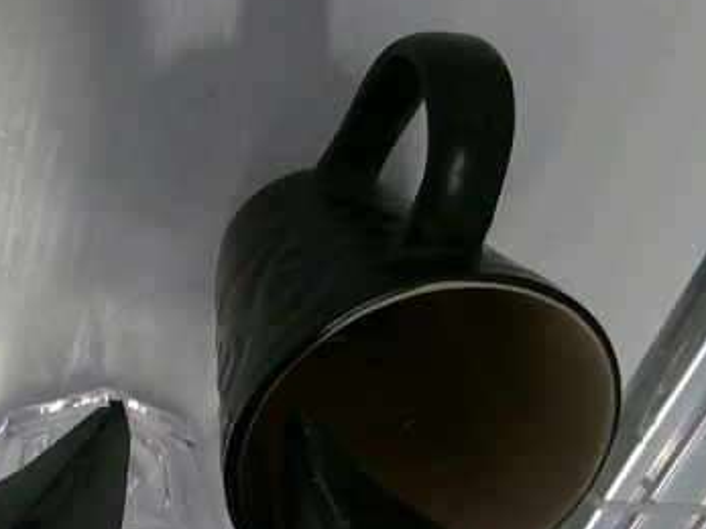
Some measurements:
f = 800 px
I need the actual distance from the point at (153,373) to the point at (116,161), not the on-screen one. Use cm. Answer in JSON. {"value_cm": 5.8}
Work out how far the point at (521,497) is from the camera's viewpoint. Use cm. Answer in JSON. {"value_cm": 15.4}
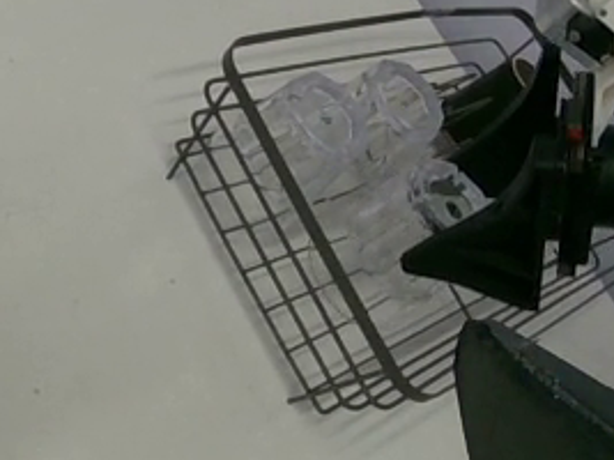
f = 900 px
I need the actual distance from the point at (251,357) to the point at (155,83), not the on-screen one. Use cm. Answer in JSON. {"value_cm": 21.7}
Work out how far the point at (254,127) is from the camera's viewpoint. Use cm. Answer in JSON. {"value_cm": 55.0}
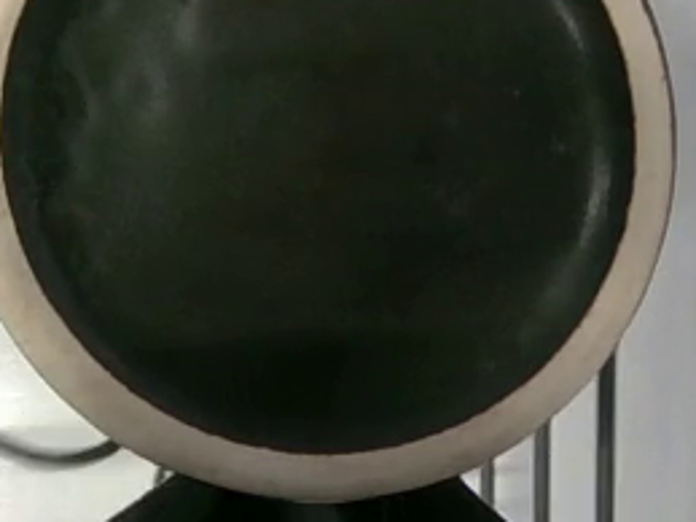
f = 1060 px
I need the actual distance from the point at (455,439) to the point at (356,305), not the on-screen one. Use cm. Answer in JSON. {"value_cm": 1.2}
Work out how far the point at (675,57) is from the camera's viewpoint. Use cm. Answer in JSON. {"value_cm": 26.2}
